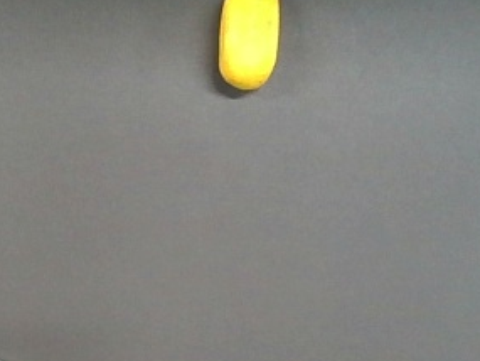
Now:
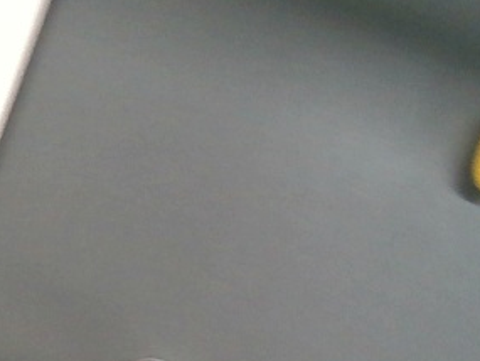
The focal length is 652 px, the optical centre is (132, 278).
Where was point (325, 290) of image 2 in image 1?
[121, 234]
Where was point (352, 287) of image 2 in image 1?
[146, 222]
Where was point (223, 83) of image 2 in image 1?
out of view
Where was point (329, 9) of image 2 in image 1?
out of view
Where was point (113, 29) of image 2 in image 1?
out of view
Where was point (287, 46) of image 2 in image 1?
out of view
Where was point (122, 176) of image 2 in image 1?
out of view
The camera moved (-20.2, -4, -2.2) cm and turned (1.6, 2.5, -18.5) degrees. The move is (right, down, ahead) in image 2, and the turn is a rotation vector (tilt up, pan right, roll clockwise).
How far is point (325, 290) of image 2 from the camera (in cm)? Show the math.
Same point in image 1: (121, 234)
Lens distortion: small
With the camera's turn undone = (121, 234) rotated by (-1.6, -2.5, 18.5) degrees = (105, 246)
Disparity in x = 105 - 325 = -220 px
Pixels from centre = 105 - 132 = -27 px
Depth = (focal length * move right - pixels from centre * move ahead) / disparity = (652 * (-20.2) - (-27) * (-2.2)) / (-220) = (-13170.4 - 59.4) / (-220) = -13229.8 / (-220) = 60.1 cm
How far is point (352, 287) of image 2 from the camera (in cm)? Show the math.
Same point in image 1: (146, 222)
Lens distortion: small
With the camera's turn undone = (146, 222) rotated by (-1.6, -2.5, 18.5) degrees = (132, 243)
Disparity in x = 132 - 352 = -220 px
Pixels from centre = 132 - 132 = 0 px
Depth = (focal length * move right - pixels from centre * move ahead) / disparity = (652 * (-20.2) - 0 * (-2.2)) / (-220) = (-13170.4 - 0) / (-220) = -13170.4 / (-220) = 59.9 cm
